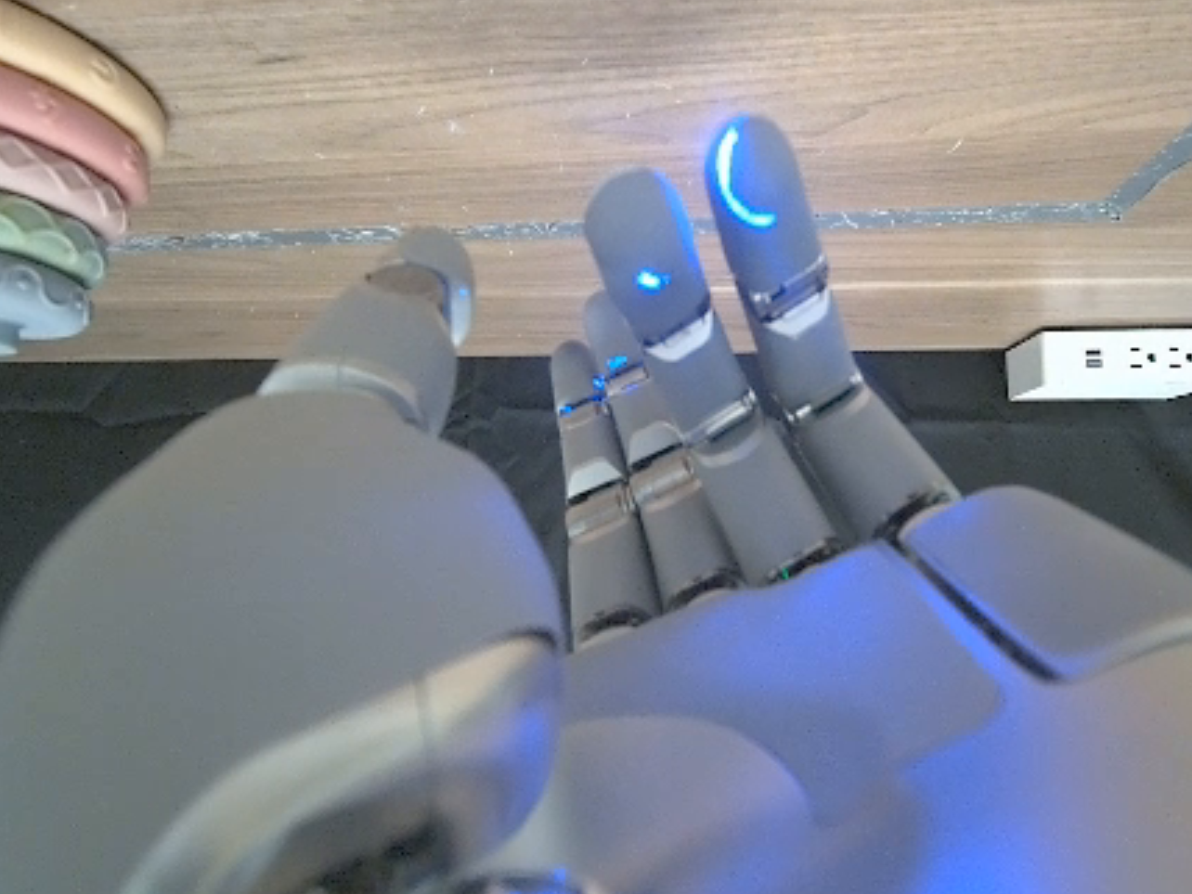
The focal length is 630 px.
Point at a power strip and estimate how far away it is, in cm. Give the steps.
Location: (1073, 363)
Edges: (1112, 330), (1112, 399)
Apparent size = 399 - 330 = 69 px
Real size ~ 6.0 cm
Depth = focal length * real size / apparent size = 630 * 6.0 / 69 = 54.8 cm
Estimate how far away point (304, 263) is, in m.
0.39
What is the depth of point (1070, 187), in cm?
29.7
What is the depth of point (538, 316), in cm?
48.8
